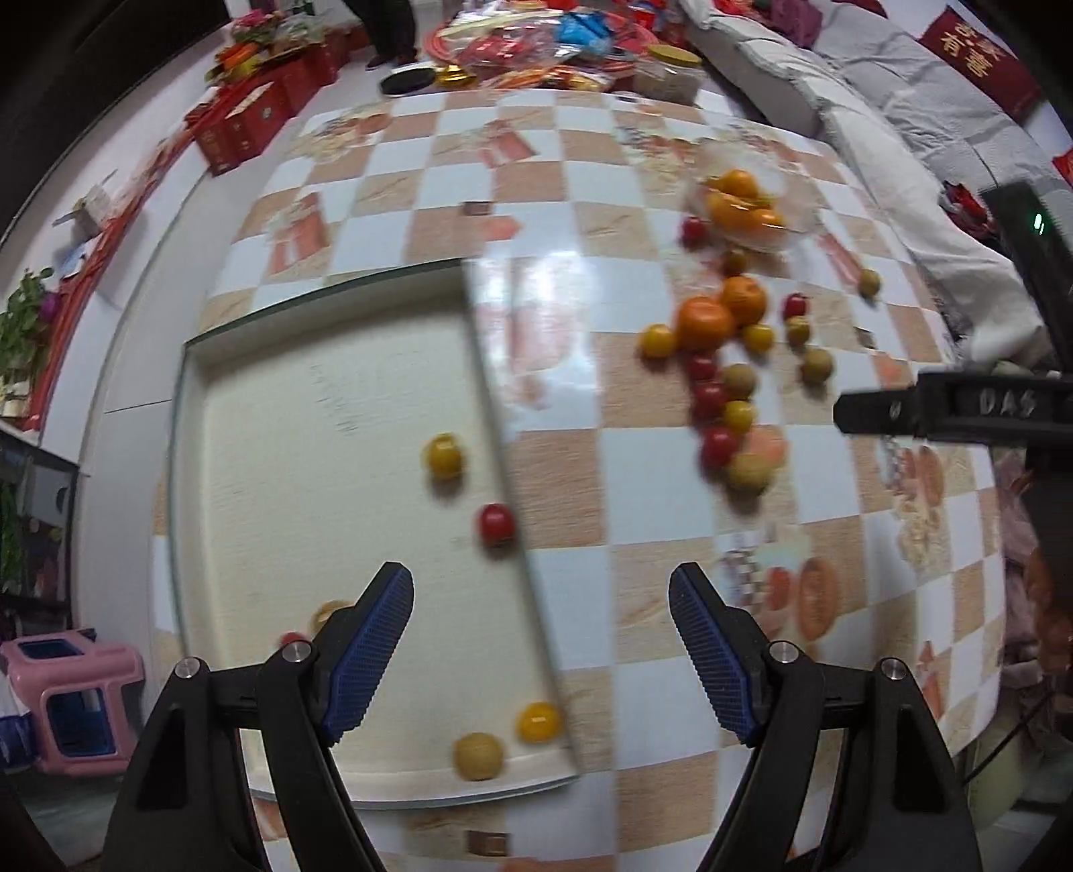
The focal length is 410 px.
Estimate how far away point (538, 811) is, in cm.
17.0
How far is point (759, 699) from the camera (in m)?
0.062
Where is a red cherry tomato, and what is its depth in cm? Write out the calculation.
Location: (497, 524)
Edges: (490, 504), (501, 547)
Apparent size = √((501 - 490)² + (547 - 504)²) = 44 px
True size ≈ 2.2 cm
Depth = focal length × true size / apparent size = 410 × 2.2 / 44 = 20.5 cm
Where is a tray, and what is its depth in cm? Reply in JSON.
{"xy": [195, 416], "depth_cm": 21.4}
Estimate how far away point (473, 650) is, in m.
0.195
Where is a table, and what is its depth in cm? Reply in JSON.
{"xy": [577, 483], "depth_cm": 22.5}
